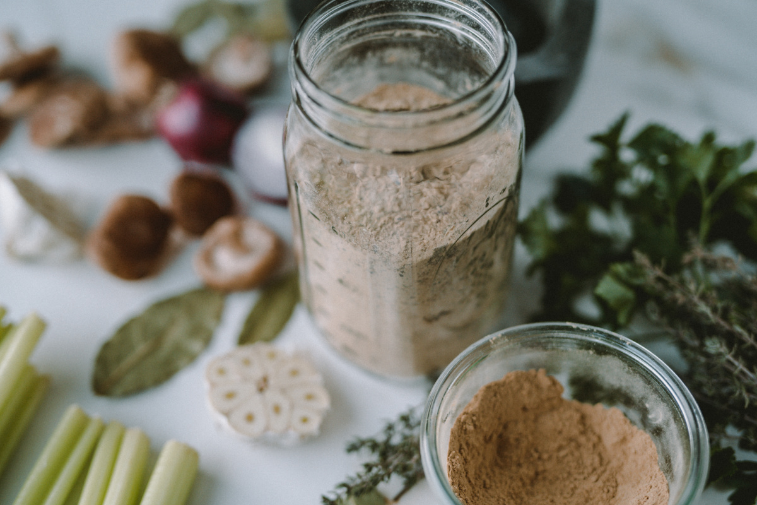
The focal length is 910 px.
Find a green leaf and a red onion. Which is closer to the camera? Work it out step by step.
Green leaf: pixel (158, 342), depth ≈ 44.7 cm
Red onion: pixel (202, 121), depth ≈ 49.3 cm
Depths: 44.7 < 49.3
Answer: green leaf
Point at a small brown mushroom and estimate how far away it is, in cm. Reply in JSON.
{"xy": [238, 254], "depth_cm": 46.5}
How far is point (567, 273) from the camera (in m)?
0.43
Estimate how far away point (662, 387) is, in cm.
36.3
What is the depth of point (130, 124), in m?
0.53
